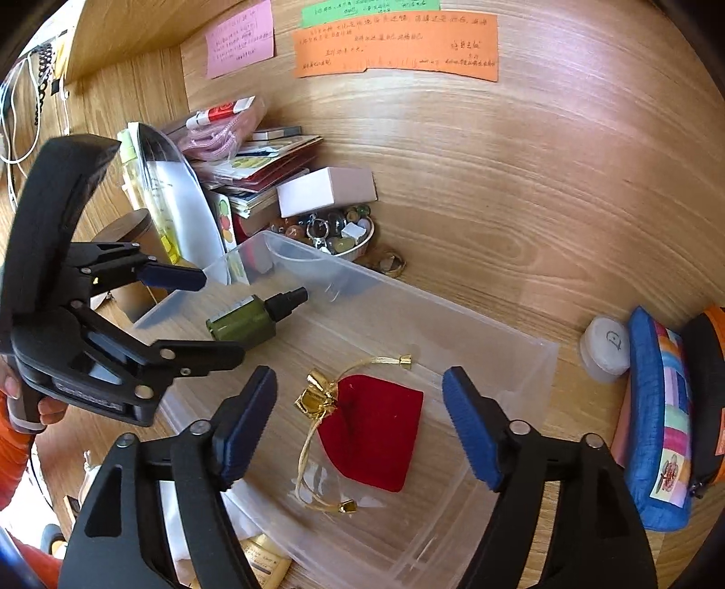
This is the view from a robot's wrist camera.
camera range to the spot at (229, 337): 21 cm.
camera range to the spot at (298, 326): 26 cm.
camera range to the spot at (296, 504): 15 cm.
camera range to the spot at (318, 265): 22 cm.
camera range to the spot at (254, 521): 13 cm.
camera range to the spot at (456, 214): 25 cm.
